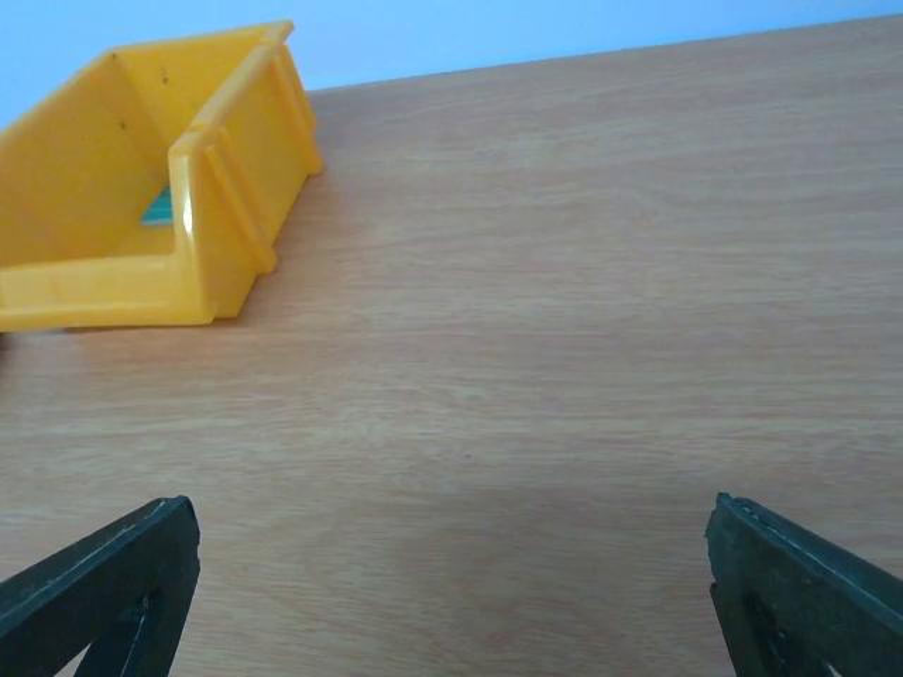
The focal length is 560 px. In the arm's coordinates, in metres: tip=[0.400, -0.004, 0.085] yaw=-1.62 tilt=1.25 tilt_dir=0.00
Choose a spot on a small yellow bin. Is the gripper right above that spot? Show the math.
Small yellow bin: pixel (205, 116)
Spot straight below the gripper: (491, 654)
Error right in the image ≈ -0.102 m
Error up in the image ≈ 0.180 m
Image right, in the arm's axes = (cos(yaw), sin(yaw)) = (cos(-1.62), sin(-1.62)) = (-0.049, -0.999)
Image up, in the arm's axes = (-sin(yaw), cos(yaw)) = (0.999, -0.049)
Move = error right · image right + error up · image up = -0.102 · (-0.049, -0.999) + 0.180 · (0.999, -0.049) = (0.185, 0.093) m
Goal = tip + move = (0.400, -0.004) + (0.185, 0.093) = (0.585, 0.089) m
Distance to move = √(0.185² + 0.093²) = 0.207 m
Lined up (within 0.02 m)? 0.207 ≥ 0.02, so no
